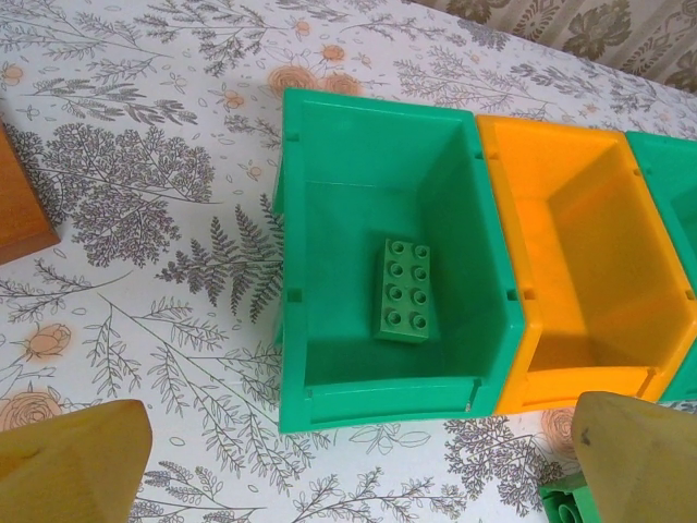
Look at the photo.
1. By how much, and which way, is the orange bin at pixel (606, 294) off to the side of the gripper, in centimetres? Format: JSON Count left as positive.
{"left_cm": -18.1}
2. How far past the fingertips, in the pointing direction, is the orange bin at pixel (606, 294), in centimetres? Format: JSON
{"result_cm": 19.4}
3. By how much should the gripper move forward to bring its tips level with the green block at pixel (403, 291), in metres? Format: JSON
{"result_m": 0.163}
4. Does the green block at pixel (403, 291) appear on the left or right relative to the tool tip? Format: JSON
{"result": "right"}
